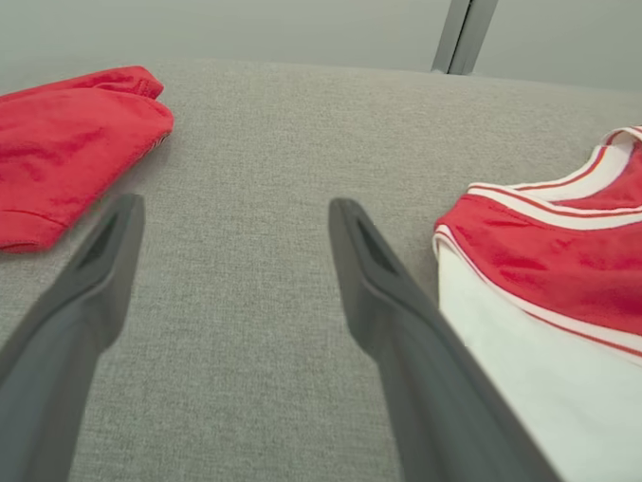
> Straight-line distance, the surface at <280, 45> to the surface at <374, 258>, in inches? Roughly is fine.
31
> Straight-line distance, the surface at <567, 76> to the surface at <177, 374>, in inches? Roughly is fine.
37
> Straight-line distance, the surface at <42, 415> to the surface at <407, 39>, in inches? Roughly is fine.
34
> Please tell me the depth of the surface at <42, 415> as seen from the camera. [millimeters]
59
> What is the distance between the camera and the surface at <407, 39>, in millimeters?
823
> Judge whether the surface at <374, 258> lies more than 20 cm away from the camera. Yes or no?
No
